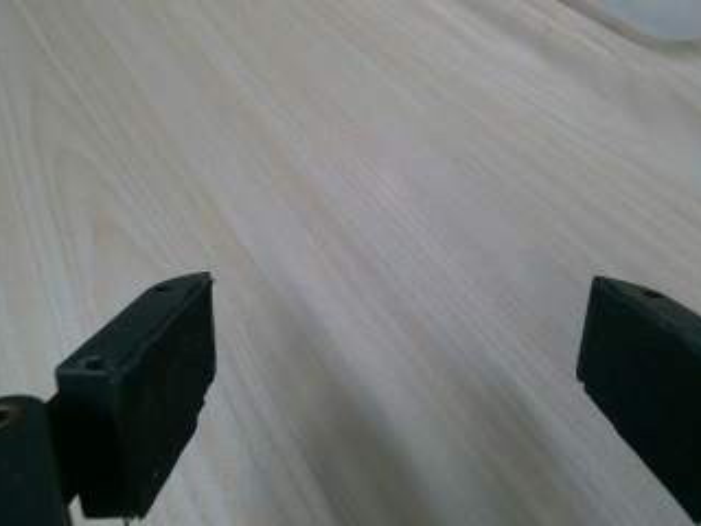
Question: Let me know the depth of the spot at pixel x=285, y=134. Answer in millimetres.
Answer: 174 mm

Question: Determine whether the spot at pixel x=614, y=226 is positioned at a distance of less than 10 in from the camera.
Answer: yes

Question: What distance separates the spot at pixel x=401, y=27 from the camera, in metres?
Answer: 0.195 m

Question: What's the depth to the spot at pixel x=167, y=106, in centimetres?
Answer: 18.8 cm

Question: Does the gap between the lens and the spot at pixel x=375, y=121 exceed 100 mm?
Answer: yes

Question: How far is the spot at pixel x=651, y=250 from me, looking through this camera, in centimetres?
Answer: 13.8 cm

